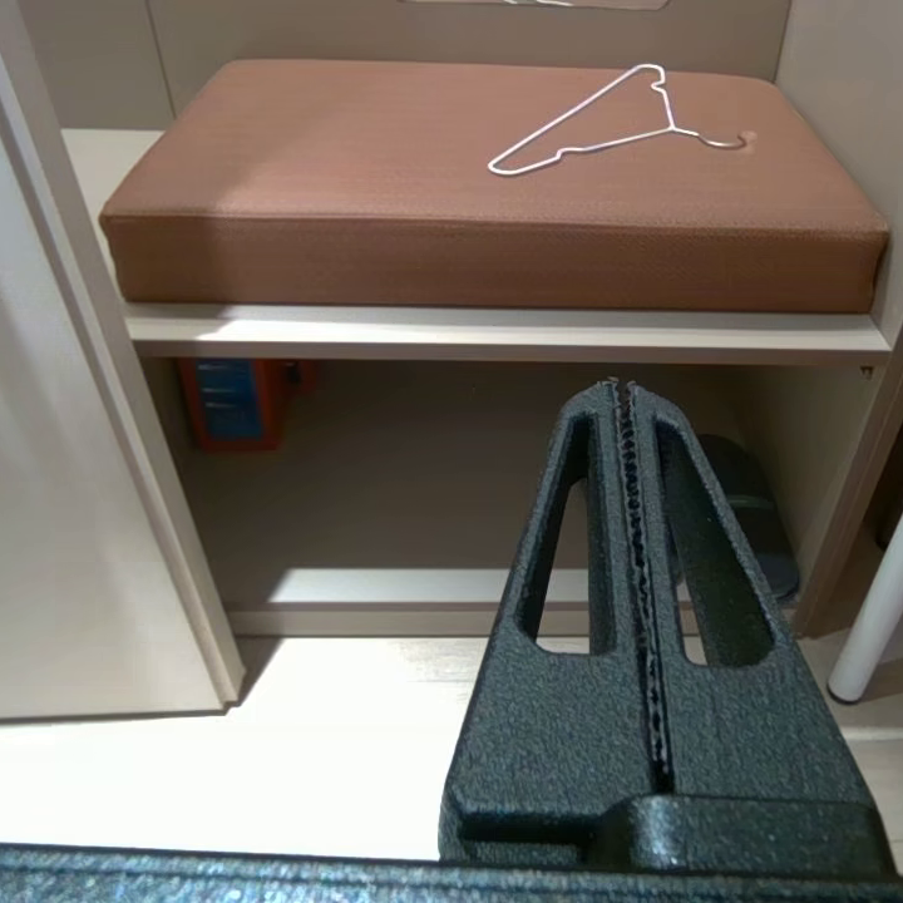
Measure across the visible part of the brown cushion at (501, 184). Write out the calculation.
Physical size ≈ 66.7 cm
Opposite edges: (125, 179), (860, 190)
Apparent size = √((860 - 125)² + (190 - 179)²) = 735 px
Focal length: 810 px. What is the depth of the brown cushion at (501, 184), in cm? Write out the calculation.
Depth = focal length · physical size / apparent size = 810 · 66.7 / 735 = 73.5 cm
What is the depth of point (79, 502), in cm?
67.5
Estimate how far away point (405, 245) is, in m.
0.695
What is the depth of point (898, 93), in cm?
69.7
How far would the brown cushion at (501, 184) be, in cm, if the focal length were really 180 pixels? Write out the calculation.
Depth = focal length · physical size / apparent size = 180 · 66.7 / 735 = 16.3 cm
